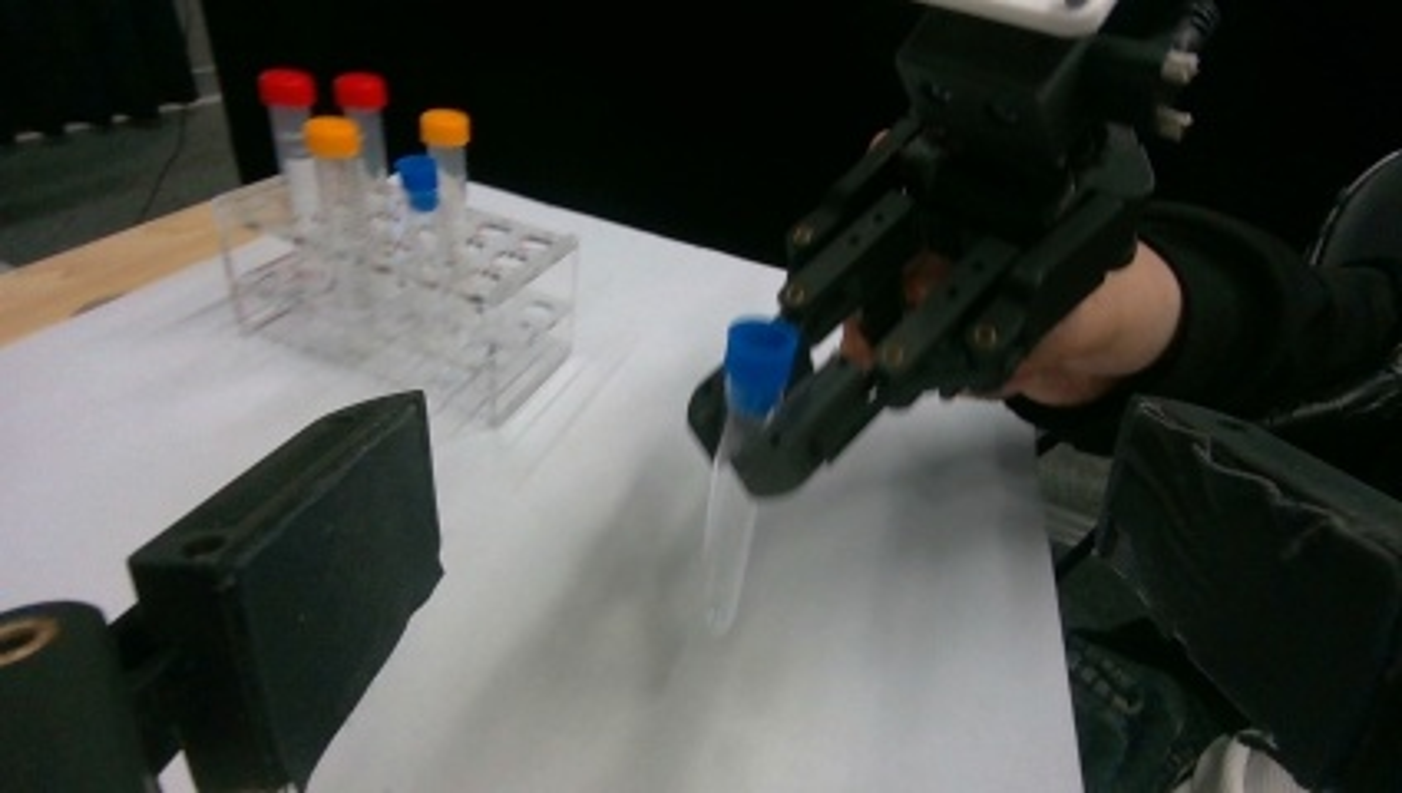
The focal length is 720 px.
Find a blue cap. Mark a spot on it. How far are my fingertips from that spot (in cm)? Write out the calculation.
Where the fingertips would meet: pixel (762, 445), depth: about 11.4 cm
Blue cap: pixel (762, 338), depth: about 17.7 cm
Forward = object depth - fingertip depth = 17.7 - 11.4 = 6.3 cm
Right of the fingertips: about 0.5 cm
Down from the fingertips: about -2.2 cm
Distance = sqrt(forward^2 + right^2 + down^2) = sqrt(6.3^2 + 0.5^2 + (-2.2)^2) = 6.7 cm
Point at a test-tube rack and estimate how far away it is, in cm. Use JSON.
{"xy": [464, 335], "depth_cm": 33.8}
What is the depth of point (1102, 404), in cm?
27.6
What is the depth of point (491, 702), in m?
0.240
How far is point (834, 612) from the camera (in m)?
0.294
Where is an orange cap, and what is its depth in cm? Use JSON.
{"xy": [444, 123], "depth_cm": 33.6}
